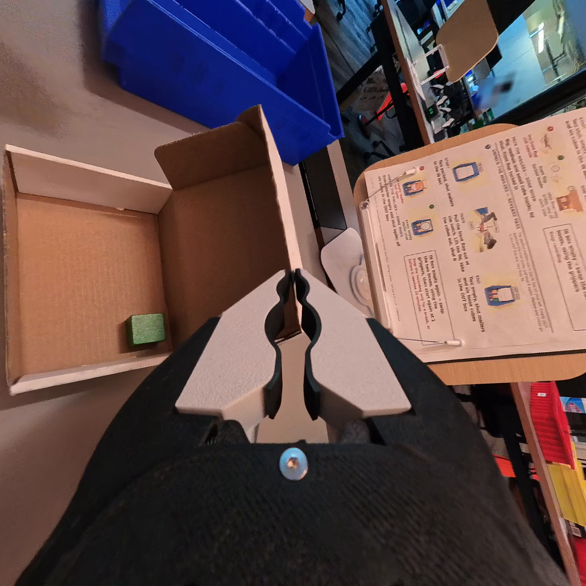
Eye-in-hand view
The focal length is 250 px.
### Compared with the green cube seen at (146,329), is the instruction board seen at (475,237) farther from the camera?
yes

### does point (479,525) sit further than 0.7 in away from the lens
yes

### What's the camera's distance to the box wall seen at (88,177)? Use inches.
7.6

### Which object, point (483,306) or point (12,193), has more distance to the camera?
point (483,306)

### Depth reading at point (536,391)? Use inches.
56.1

